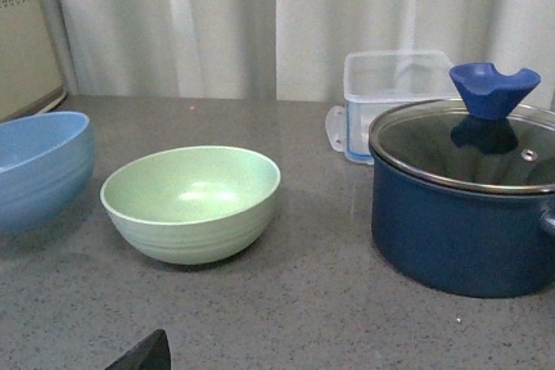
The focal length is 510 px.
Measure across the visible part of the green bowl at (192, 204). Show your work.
Physical size ≈ 12.4 cm
Edge pixels: (104, 205), (275, 205)
Size in pixels = 275 - 104 = 171 px
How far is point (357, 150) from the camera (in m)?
0.561
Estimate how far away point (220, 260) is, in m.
0.402
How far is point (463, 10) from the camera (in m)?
0.674
